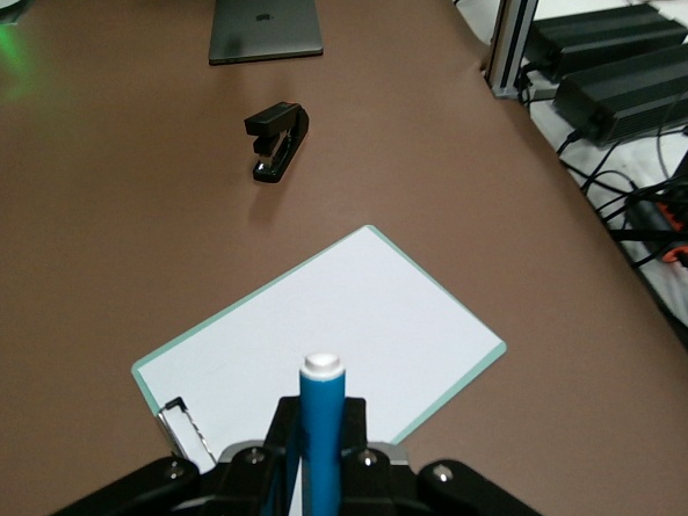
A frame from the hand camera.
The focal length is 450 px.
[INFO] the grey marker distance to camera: no grey marker in this image
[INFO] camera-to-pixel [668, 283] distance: 0.49 metres
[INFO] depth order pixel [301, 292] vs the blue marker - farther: pixel [301, 292]
